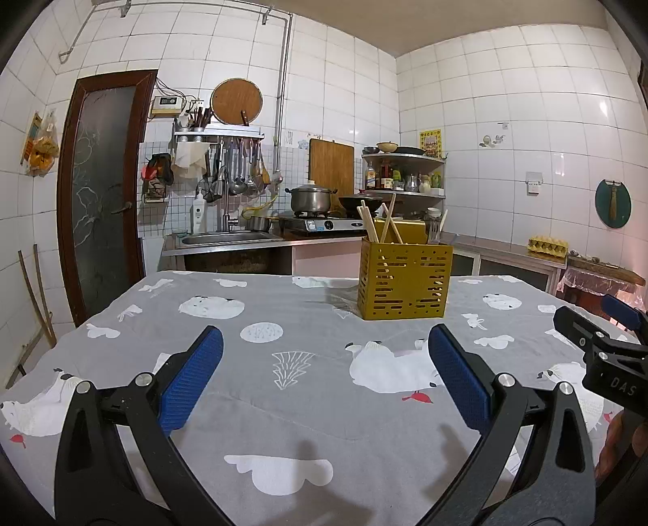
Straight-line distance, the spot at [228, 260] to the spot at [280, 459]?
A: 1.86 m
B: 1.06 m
B: 1.06 m
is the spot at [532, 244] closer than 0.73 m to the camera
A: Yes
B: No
B: No
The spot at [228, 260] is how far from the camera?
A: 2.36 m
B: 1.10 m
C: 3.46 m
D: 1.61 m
B: 1.10 m
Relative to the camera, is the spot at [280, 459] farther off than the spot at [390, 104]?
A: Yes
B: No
B: No
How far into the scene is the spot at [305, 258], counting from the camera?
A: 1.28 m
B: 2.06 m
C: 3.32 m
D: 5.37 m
A: 1.28 m
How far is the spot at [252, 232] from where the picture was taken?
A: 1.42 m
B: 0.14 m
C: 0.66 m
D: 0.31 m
A: 1.42 m
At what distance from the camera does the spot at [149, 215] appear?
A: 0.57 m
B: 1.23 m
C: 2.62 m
B: 1.23 m
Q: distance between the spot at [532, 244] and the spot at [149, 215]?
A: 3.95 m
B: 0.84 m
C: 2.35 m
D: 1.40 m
C: 2.35 m
